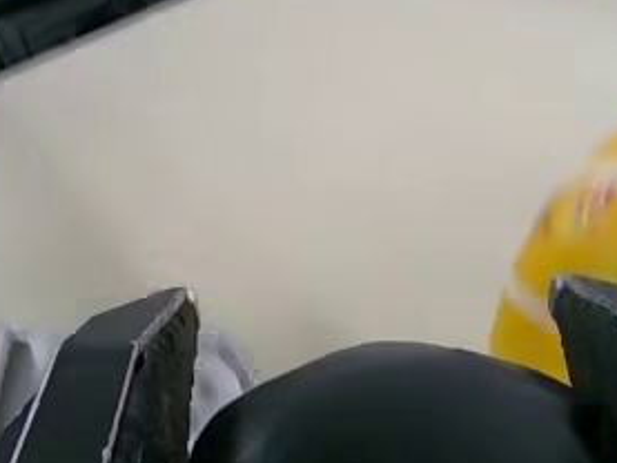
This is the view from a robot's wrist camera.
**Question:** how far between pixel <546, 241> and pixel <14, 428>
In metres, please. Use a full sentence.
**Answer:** A straight line from pixel <546, 241> to pixel <14, 428> would be 0.255 metres long.

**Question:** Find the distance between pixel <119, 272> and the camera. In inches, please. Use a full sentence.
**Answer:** From the lens, pixel <119, 272> is about 20.2 inches away.

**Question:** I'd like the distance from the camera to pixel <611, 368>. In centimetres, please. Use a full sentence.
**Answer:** The camera sees pixel <611, 368> at a depth of 8.3 centimetres.

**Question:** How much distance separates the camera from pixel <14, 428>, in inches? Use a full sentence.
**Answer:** From the viewpoint of this photo, pixel <14, 428> is 2.6 inches away.

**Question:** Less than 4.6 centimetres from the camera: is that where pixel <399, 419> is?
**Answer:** no

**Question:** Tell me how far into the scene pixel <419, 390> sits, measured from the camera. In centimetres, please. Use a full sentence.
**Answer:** The estimated depth of pixel <419, 390> from the camera is 8.1 centimetres.

